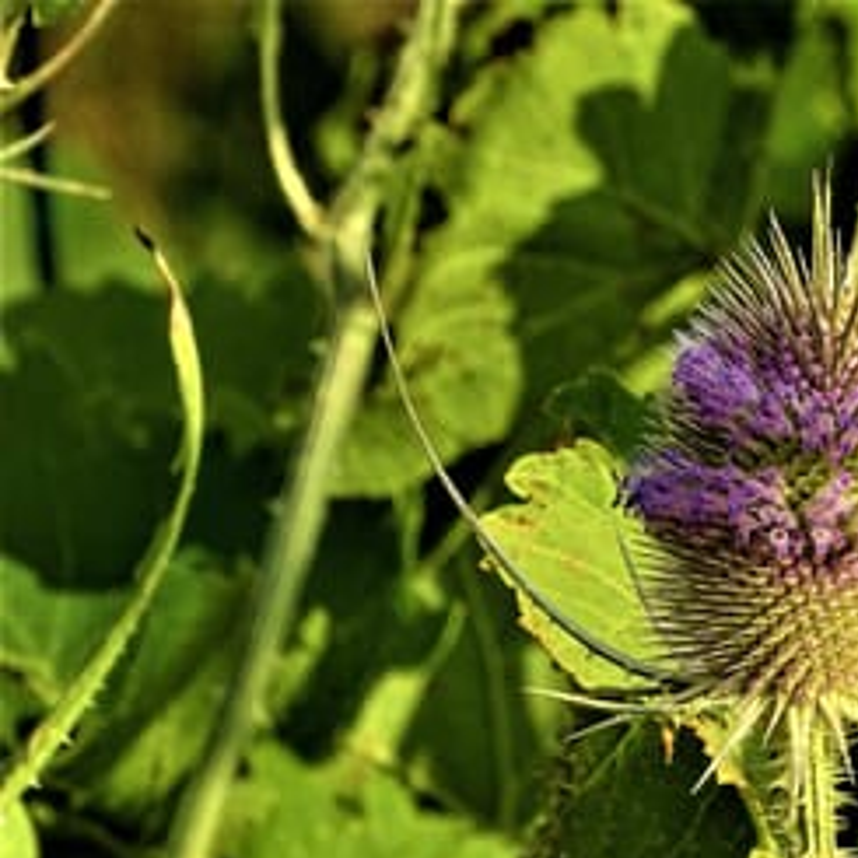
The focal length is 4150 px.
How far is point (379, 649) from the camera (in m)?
0.822
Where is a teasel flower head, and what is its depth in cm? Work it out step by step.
Position in the image: (821, 488)
Edge pixels: (814, 719), (828, 194)
Span in pixels = √((828 − 814)² + (719 − 194)²) = 525 px
Physical span ≈ 6.7 cm
Distance from the camera = focal length × physical span / span in pixels = 4150 × 6.7 / 525 = 53.0 cm
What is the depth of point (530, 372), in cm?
84.5
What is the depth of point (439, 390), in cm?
84.1
